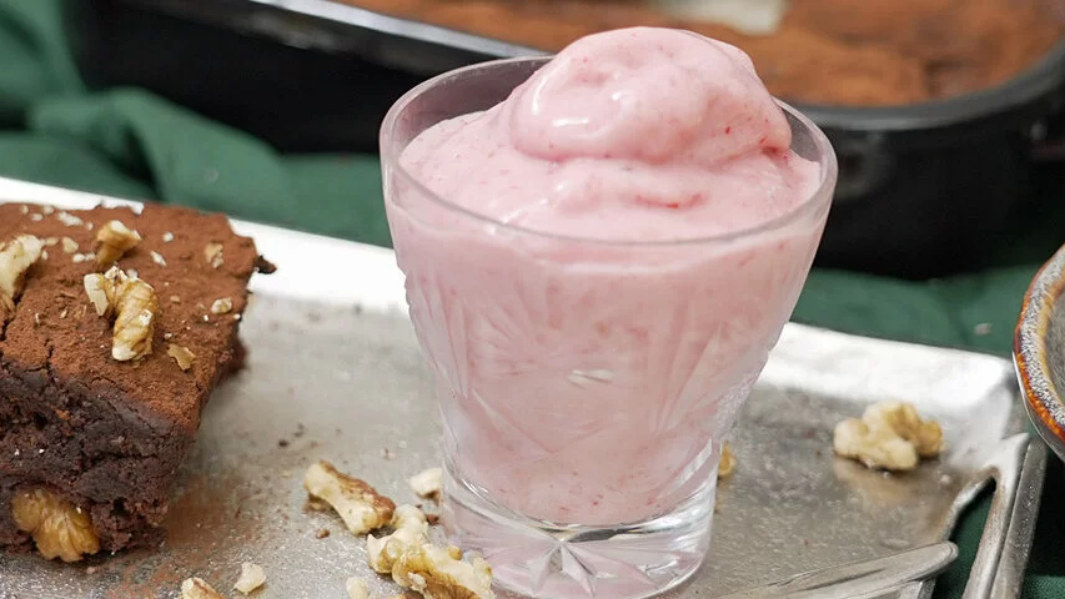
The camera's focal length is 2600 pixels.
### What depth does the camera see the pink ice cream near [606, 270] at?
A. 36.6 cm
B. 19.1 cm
A.

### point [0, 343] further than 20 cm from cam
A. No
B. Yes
B.

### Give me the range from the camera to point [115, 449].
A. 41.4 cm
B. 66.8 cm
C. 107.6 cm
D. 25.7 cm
A.

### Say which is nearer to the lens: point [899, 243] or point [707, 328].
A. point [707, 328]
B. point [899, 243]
A.

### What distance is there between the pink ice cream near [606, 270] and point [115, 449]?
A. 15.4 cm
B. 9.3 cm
B.

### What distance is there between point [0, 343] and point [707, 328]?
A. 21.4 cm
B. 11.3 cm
B.

